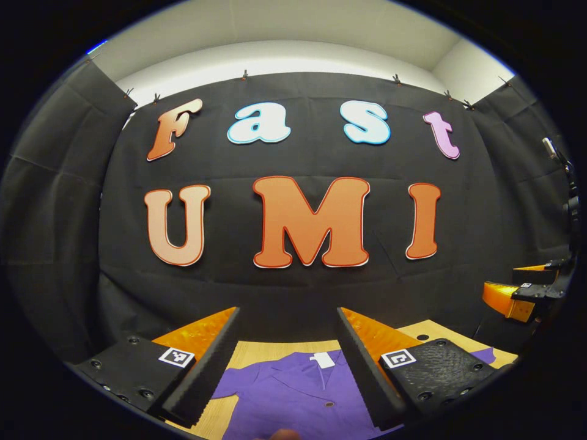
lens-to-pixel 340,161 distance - 64 centimetres
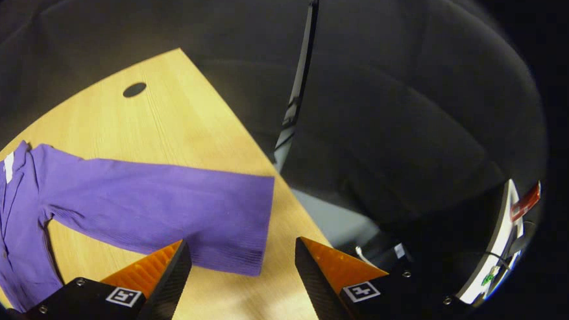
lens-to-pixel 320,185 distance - 111 centimetres
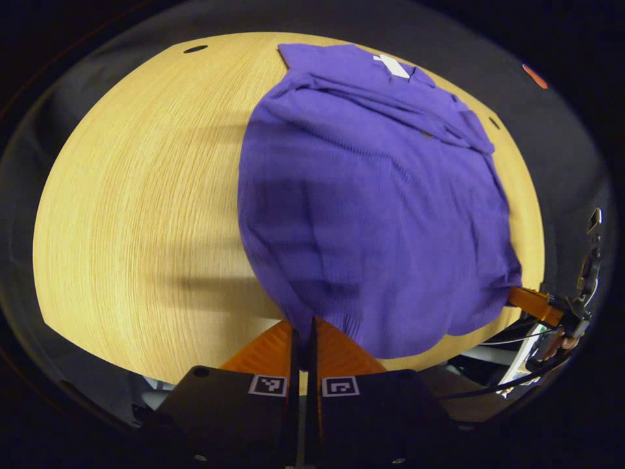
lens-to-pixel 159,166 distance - 16 centimetres
